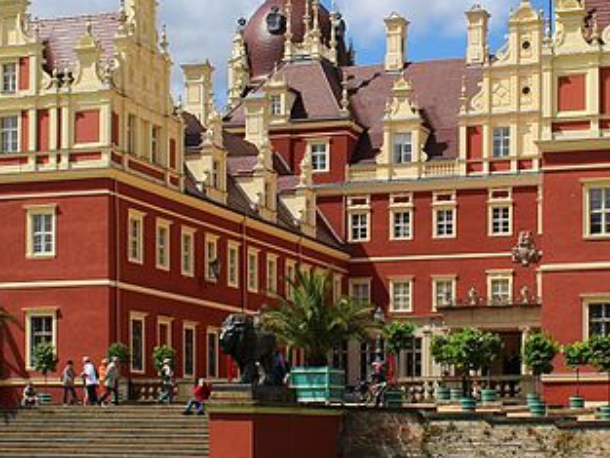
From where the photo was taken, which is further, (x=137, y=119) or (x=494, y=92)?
(x=494, y=92)

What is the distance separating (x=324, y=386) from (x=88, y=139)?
17079 millimetres

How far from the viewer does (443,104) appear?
6719 cm

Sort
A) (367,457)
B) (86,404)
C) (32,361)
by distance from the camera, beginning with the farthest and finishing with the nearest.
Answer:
(32,361), (86,404), (367,457)

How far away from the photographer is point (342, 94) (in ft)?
229

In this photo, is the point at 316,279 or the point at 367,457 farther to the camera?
the point at 316,279

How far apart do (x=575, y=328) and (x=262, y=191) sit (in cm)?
1903

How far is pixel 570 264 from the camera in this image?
46.8 m

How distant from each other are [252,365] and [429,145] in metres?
32.2

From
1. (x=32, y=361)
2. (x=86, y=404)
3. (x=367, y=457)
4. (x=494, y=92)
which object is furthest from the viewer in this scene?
(x=494, y=92)

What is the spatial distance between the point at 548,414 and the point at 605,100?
44.8 ft

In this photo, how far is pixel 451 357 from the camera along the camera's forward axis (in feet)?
135

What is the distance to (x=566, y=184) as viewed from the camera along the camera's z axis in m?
46.8

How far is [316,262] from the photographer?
6504cm

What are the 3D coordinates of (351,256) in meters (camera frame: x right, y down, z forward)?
(1.81, 1.05, 66.45)

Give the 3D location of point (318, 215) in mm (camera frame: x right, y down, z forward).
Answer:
(536, -535, 66988)

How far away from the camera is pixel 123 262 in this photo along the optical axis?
5173cm

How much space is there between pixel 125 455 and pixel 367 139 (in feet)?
109

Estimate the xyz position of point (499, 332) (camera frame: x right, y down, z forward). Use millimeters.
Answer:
(6225, 3297, 54877)

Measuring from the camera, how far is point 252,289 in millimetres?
61017

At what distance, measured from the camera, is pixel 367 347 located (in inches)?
2505

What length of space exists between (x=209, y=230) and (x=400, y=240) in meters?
10.1

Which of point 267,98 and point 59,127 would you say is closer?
point 59,127
